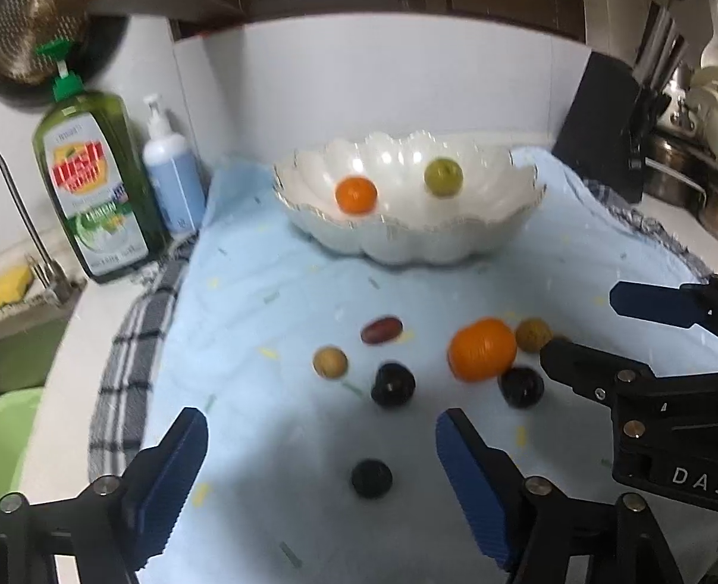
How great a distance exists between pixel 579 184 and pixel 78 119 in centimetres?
64.8

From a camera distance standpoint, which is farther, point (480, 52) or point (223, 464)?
point (480, 52)

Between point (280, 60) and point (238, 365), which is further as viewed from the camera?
point (280, 60)

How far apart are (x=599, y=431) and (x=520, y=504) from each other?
6.77 inches

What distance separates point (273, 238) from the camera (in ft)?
1.304

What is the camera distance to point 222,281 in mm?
330

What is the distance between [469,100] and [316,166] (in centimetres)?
27.6

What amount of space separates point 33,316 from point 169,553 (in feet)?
1.349

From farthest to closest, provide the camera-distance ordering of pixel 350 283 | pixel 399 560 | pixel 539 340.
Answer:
pixel 350 283, pixel 539 340, pixel 399 560

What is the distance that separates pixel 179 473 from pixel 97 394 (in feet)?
0.709

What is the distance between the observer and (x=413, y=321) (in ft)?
0.908

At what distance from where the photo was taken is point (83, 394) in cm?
22.6

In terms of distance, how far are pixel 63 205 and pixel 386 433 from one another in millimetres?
382

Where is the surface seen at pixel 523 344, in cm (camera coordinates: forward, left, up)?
(24.1, -11.8, -3.6)

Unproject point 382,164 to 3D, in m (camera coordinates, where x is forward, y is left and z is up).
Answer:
(0.471, -0.034, 0.172)

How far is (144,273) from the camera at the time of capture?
1.175 feet

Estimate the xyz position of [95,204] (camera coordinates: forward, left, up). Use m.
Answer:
(0.303, 0.273, 0.098)

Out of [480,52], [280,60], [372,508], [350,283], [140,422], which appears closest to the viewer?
[372,508]

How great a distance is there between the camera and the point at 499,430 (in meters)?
0.197

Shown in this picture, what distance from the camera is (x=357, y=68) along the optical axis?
16.70 inches

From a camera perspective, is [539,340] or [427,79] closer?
[539,340]

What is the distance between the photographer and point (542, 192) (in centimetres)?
30.2

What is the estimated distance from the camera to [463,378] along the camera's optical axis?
218mm
